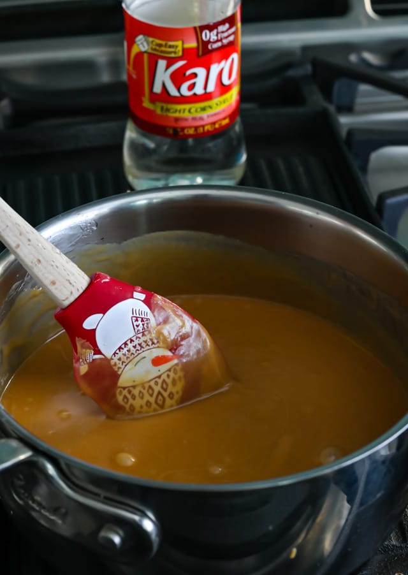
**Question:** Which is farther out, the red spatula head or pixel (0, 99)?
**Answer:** pixel (0, 99)

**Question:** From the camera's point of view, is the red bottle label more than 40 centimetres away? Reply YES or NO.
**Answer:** YES.

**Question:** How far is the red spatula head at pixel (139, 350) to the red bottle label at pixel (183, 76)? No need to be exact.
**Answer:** Roughly 17 centimetres.

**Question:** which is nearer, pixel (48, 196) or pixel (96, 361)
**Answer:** Going with pixel (96, 361).

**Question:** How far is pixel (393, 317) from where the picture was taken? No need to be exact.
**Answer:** The camera is 59 centimetres from pixel (393, 317).

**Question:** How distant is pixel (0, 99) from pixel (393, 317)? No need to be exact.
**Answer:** I'd say 31 centimetres.

